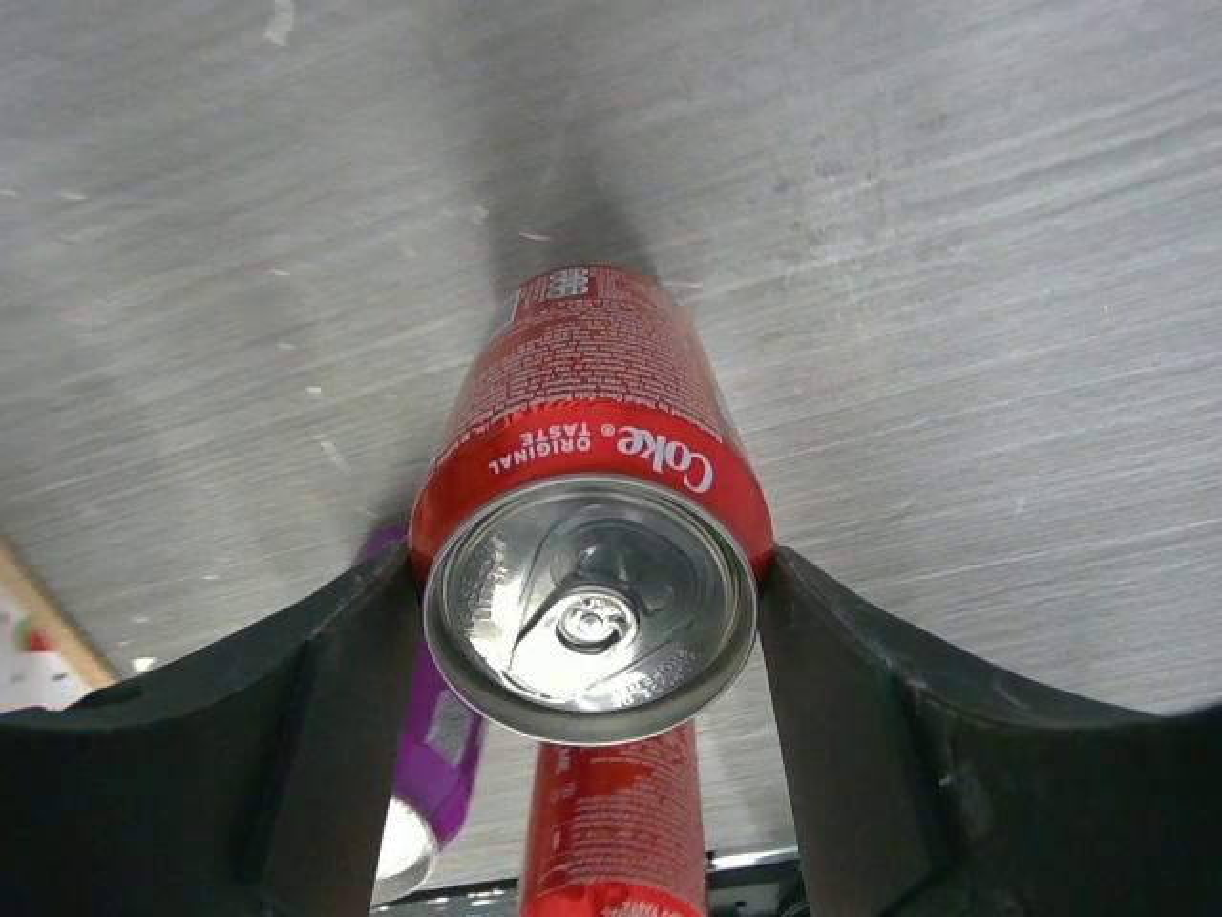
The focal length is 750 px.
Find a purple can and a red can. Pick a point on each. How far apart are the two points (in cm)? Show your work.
Purple can: pixel (443, 730), depth ≈ 21.0 cm
Red can: pixel (613, 835), depth ≈ 24.2 cm
Gap across the image ≈ 6.6 cm
Depth gap = 24.2 − 21.0 = 3.2 cm
Total distance = √(gap across the image² + depth gap²) = √(6.6² + 3.2²) = 7.3 cm
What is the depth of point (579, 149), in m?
0.22
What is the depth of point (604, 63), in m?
0.20
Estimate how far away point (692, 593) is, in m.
0.12
